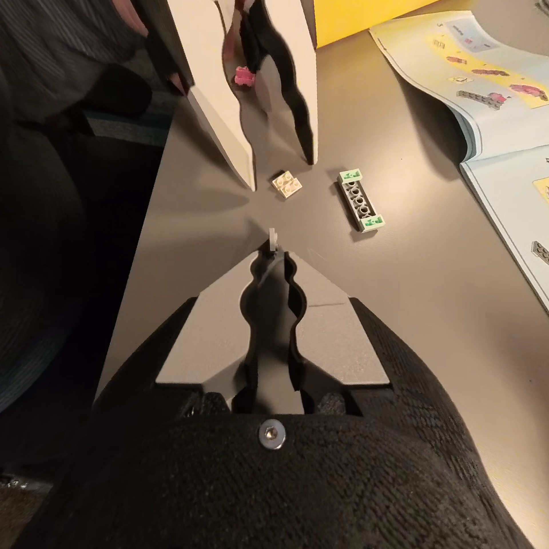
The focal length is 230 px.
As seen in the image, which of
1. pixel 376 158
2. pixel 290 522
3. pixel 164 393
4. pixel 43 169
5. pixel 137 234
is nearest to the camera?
pixel 290 522

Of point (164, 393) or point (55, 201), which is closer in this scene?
point (164, 393)

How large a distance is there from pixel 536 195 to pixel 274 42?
0.227m

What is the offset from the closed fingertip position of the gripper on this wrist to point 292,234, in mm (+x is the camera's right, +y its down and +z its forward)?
(13, -14, 9)

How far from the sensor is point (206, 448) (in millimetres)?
48

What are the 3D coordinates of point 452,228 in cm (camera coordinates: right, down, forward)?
(13.3, -3.4, 17.2)

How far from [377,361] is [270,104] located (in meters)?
0.201

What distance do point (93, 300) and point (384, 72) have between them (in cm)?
37.0

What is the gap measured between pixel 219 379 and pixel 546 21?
1.601ft

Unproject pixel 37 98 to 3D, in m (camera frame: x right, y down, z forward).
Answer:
(-0.236, -0.175, 0.229)

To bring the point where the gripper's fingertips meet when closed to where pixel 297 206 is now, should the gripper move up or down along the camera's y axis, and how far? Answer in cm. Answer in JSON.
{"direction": "up", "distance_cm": 3.6}

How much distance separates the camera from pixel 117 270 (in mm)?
260

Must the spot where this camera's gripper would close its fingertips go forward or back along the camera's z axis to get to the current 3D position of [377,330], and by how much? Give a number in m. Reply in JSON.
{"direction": "back", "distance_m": 0.073}

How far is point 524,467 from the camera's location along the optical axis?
129mm

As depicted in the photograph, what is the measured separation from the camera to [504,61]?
21.3cm

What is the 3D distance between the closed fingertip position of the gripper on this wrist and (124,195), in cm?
23.0

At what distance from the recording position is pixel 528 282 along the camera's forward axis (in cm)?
16.3

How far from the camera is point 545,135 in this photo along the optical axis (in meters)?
0.188

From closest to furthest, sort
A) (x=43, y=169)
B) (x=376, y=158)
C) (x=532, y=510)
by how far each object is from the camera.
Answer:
1. (x=532, y=510)
2. (x=376, y=158)
3. (x=43, y=169)

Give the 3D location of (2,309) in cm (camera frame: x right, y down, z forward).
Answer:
(-19.2, 2.5, 16.3)

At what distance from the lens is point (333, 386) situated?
2.53 inches

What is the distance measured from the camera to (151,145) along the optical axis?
1.038 feet

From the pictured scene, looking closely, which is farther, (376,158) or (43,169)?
(43,169)

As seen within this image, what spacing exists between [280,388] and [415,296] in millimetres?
106

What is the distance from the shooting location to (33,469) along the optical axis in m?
0.265

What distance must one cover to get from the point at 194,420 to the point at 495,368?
0.183 meters

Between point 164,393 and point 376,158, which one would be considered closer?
point 164,393
